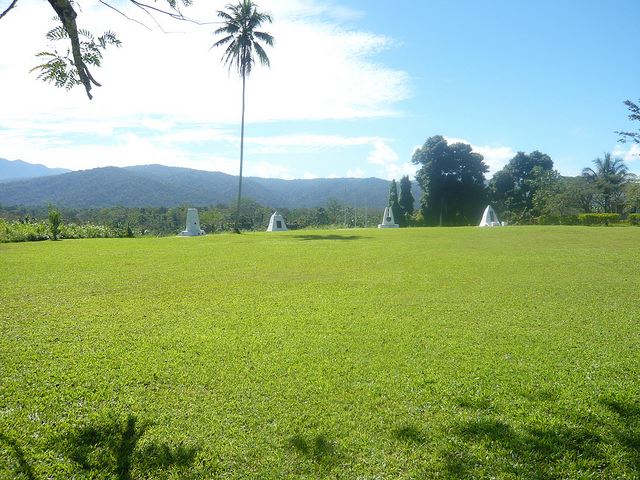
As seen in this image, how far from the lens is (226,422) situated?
3.30 meters

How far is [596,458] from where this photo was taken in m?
2.92

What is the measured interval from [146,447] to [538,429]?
112 inches

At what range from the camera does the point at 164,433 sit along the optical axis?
3.14 metres

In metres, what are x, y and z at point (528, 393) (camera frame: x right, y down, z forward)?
(1.83, 1.35, 3.80)

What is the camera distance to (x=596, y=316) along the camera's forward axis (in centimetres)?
625

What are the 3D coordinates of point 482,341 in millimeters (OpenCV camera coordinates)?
(1928, 1204, 5133)

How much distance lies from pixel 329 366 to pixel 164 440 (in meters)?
1.77

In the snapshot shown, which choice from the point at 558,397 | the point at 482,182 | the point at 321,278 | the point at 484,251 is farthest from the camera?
the point at 482,182

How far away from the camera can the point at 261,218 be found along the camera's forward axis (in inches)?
2125

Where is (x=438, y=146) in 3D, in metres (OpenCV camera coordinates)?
(11.71, -9.24, 42.75)

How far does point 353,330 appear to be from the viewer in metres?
5.54

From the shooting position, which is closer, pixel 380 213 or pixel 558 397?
pixel 558 397

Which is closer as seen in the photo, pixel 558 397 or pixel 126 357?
pixel 558 397

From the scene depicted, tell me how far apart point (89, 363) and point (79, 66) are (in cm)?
299

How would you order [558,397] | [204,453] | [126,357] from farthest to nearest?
[126,357] > [558,397] > [204,453]

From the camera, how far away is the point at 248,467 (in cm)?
280

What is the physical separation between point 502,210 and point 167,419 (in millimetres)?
47449

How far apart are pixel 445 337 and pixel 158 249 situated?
40.3 ft

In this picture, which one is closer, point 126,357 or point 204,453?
point 204,453

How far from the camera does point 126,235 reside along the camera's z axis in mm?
22828

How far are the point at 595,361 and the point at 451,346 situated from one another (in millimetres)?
1450

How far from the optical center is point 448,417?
3406mm
